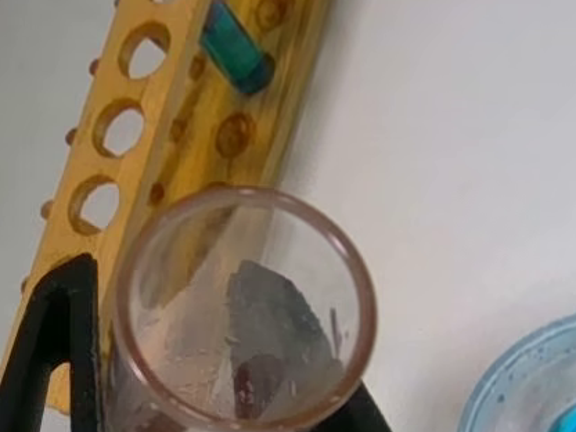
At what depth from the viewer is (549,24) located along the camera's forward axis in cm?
35.9

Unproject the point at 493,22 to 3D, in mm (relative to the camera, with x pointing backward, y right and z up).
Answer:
(-369, 73, 71)

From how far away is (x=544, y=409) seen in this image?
1.010 ft

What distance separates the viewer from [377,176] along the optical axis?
0.366 metres

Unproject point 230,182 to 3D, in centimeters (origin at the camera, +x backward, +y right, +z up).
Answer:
(-37.4, -2.5, 1.4)

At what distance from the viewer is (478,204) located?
1.132ft

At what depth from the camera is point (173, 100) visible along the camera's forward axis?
313 millimetres

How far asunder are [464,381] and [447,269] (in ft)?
0.137

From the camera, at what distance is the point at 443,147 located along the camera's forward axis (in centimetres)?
35.9

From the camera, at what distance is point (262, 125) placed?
1.247 ft

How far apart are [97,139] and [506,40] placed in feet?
0.512

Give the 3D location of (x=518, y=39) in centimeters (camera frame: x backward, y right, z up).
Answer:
(-36.2, 8.1, 6.3)

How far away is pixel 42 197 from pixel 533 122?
0.226 metres

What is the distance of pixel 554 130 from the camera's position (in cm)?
34.4

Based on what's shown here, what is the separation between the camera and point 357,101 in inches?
15.03
